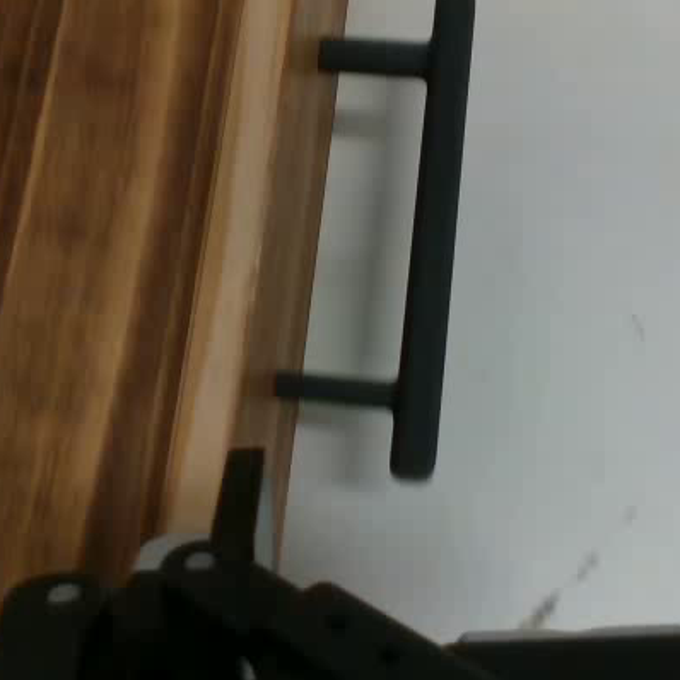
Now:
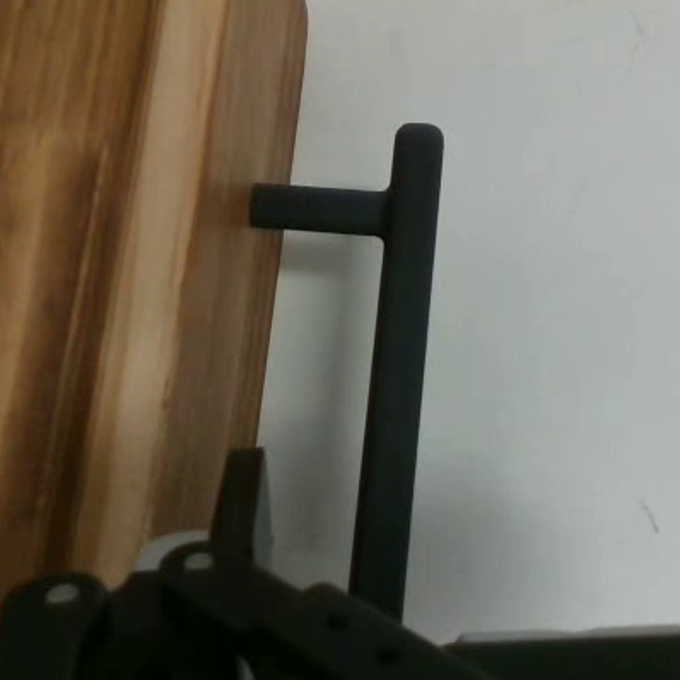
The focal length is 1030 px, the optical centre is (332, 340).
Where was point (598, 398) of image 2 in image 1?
[596, 233]
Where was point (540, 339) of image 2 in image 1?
[549, 187]
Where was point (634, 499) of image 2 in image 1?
[625, 309]
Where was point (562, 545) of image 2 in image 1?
[567, 345]
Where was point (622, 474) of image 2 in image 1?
[616, 290]
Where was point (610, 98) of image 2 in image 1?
out of view
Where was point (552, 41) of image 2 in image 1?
out of view
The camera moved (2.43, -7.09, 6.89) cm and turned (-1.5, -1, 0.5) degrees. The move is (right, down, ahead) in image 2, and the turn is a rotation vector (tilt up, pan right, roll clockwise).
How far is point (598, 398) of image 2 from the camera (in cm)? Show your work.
Same point in image 1: (596, 233)
Lens distortion: small
With the camera's turn undone = (596, 233) rotated by (1.5, 1, -0.5) degrees = (615, 203)
Shift in y = 203 - 398 = -195 px
Pixels from centre = 203 - 340 = -137 px
Depth = (focal length · move down - pixels from centre · move ahead) / shift = (1030 · (-7.09) - (-137) · 6.89) / (-195) = (-7302.7 - (-943.93)) / (-195) = -6358.77 / (-195) = 32.6 cm
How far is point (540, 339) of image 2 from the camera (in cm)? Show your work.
Same point in image 1: (549, 187)
Lens distortion: small
With the camera's turn undone = (549, 187) rotated by (1.5, 1, -0.5) degrees = (567, 157)
Shift in y = 157 - 339 = -182 px
Pixels from centre = 157 - 340 = -183 px
Depth = (focal length · move down - pixels from centre · move ahead) / shift = (1030 · (-7.09) - (-183) · 6.89) / (-182) = (-7302.7 - (-1260.87)) / (-182) = -6041.83 / (-182) = 33.2 cm
